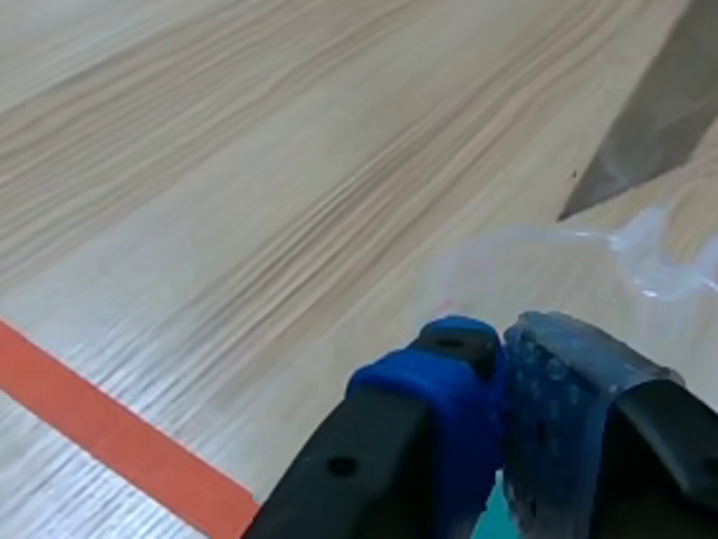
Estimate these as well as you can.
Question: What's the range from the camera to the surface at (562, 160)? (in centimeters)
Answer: 46.3 cm

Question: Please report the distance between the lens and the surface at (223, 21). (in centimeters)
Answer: 50.6 cm

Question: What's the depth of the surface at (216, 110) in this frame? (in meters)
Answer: 0.451 m

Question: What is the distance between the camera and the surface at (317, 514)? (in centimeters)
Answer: 8.3 cm

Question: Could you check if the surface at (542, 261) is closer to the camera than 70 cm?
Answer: yes

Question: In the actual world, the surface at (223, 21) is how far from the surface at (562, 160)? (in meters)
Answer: 0.183 m

